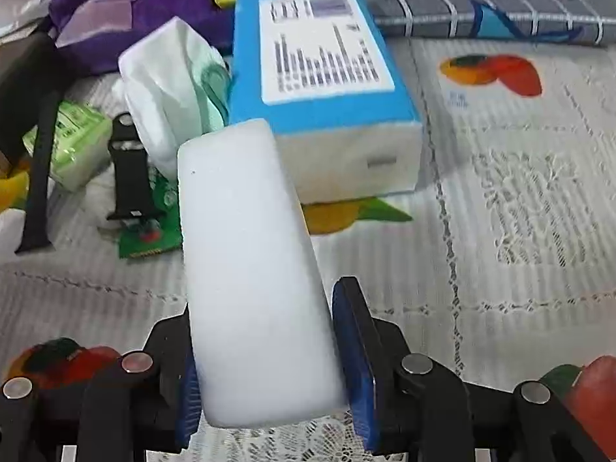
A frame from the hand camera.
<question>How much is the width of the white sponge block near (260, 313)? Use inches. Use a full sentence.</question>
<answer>From the image, the width of the white sponge block near (260, 313) is estimated at 1.3 in.</answer>
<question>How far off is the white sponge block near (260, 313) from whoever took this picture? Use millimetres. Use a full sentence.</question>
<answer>From the viewpoint of this photo, the white sponge block near (260, 313) is 90 mm away.</answer>
